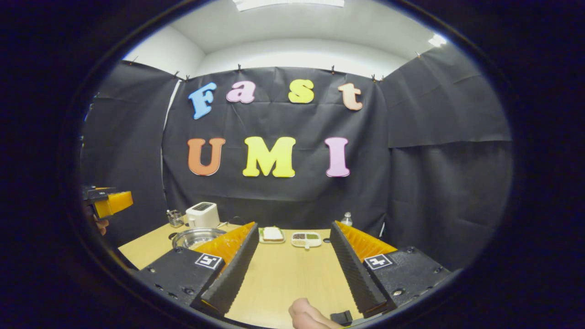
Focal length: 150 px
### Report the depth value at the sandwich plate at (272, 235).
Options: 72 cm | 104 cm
72 cm

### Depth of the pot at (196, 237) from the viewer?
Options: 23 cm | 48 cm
48 cm

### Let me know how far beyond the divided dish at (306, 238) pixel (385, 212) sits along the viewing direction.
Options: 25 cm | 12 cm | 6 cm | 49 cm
25 cm

